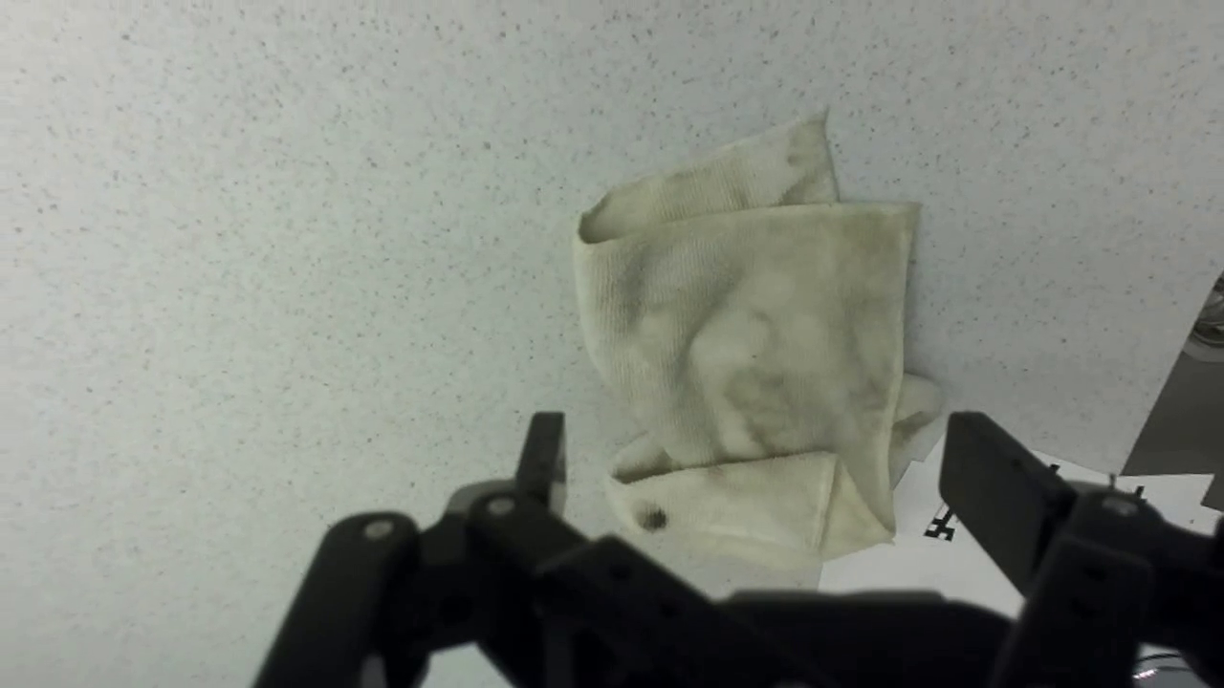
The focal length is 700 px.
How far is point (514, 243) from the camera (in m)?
0.31
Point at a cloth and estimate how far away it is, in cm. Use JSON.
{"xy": [741, 273], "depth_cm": 31.5}
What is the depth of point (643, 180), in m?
0.30
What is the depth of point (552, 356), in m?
0.34
